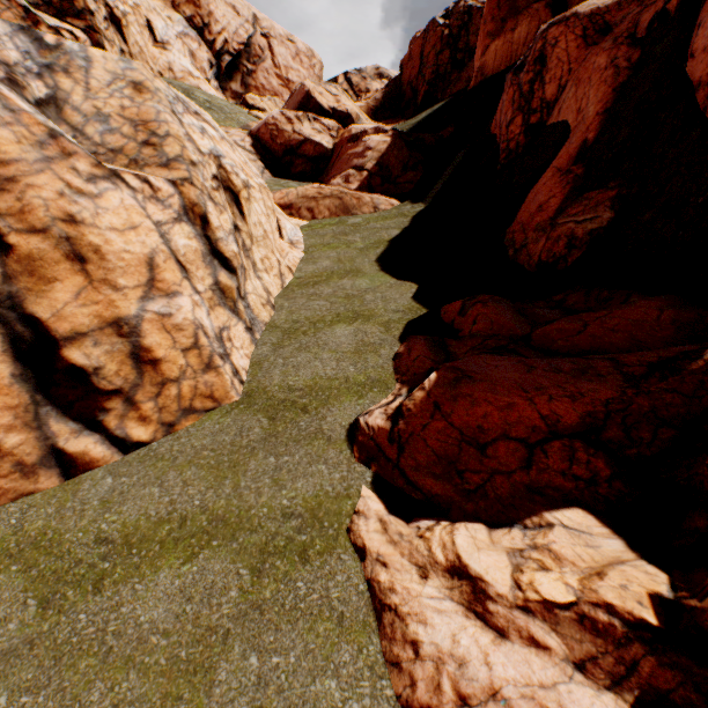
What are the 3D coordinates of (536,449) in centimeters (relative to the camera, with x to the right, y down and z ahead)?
(302, 158, 611)

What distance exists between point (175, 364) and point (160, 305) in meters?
1.29

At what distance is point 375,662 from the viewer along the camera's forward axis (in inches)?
177

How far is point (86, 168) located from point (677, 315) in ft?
38.9

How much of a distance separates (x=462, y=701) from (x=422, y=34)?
6021cm

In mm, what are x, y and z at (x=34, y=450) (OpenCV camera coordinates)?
(-5694, 1721, 6596)

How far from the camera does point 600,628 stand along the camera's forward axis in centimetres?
415

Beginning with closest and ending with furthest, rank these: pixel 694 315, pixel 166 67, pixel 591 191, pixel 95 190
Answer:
pixel 694 315
pixel 95 190
pixel 591 191
pixel 166 67

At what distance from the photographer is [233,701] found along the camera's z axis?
4.26m

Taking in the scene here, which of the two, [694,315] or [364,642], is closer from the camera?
[364,642]

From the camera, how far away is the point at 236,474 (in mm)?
6805

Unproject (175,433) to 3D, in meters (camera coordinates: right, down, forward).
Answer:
(-3.74, 1.66, 7.75)

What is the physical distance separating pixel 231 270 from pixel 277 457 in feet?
17.1

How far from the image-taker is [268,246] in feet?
41.0

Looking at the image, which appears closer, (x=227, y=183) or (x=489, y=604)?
(x=489, y=604)

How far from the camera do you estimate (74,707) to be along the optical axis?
170 inches

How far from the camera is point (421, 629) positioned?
4.53 m

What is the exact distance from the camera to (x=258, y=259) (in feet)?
38.4

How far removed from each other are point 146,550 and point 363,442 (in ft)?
12.8

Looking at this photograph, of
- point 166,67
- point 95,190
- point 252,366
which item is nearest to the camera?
point 95,190

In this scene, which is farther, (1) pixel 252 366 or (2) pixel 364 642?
(1) pixel 252 366

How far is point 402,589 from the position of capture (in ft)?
16.2

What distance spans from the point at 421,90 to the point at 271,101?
83.0 feet
